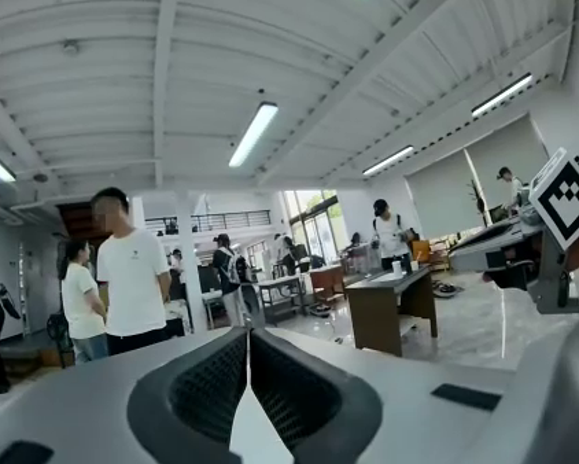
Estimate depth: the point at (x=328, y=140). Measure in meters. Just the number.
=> 3.292
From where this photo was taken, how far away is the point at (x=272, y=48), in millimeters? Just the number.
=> 1410
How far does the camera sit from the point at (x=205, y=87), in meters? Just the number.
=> 1.597
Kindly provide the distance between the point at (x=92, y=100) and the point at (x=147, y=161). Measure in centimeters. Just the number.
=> 96.6
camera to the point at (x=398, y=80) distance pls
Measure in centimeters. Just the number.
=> 210.3
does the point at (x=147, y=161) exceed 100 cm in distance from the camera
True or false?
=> True
